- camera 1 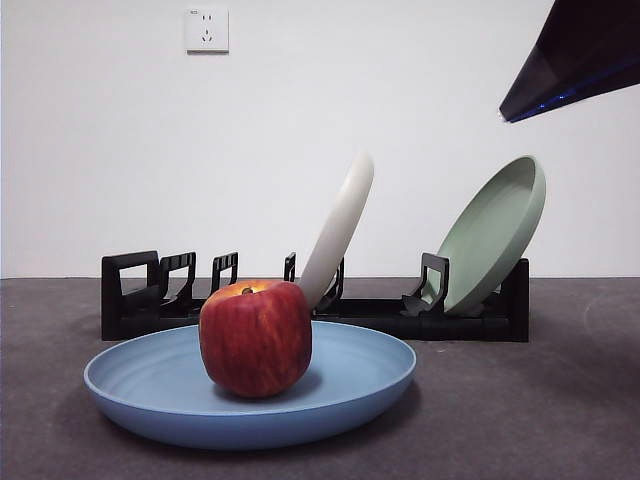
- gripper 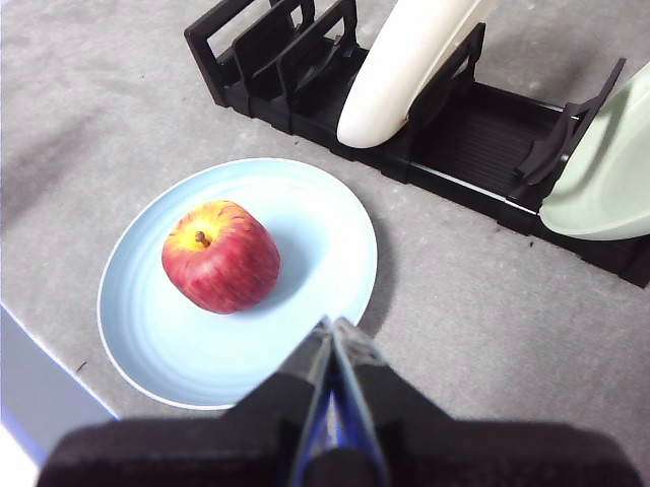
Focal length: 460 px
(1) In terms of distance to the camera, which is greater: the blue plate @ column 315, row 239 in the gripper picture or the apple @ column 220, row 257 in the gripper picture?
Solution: blue plate
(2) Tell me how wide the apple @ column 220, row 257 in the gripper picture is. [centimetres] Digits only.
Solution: 7.5
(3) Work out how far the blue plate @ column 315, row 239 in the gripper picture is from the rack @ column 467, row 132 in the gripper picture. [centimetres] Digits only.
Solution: 15.7
